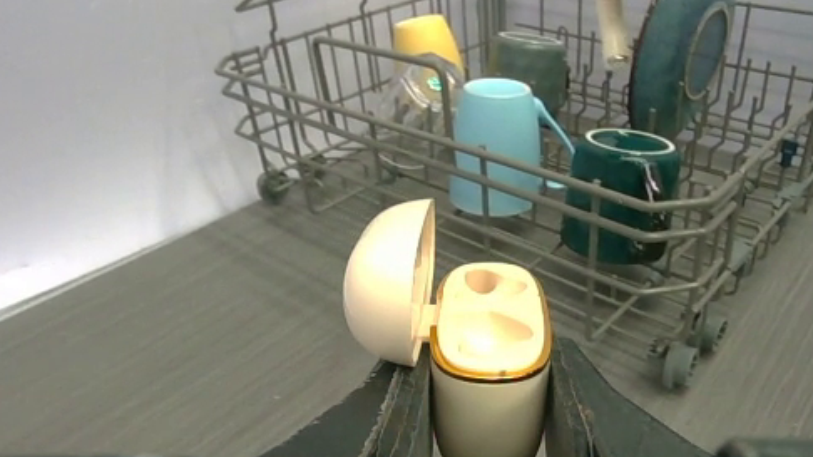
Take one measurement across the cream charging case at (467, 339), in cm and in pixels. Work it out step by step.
True size ≈ 5.1 cm
Endpoints: (378, 217), (540, 438)
Size in pixels = √((540 - 378)² + (438 - 217)²) = 274 px
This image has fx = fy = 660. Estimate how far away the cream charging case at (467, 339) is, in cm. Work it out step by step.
Distance = focal length · true size / size in pixels = 660 · 5.1 / 274 = 12.3 cm
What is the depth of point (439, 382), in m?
0.117
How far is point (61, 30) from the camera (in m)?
0.547
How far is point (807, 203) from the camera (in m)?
0.653
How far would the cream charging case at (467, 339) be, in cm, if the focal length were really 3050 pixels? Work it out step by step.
Distance = focal length · true size / size in pixels = 3050 · 5.1 / 274 = 56.8 cm
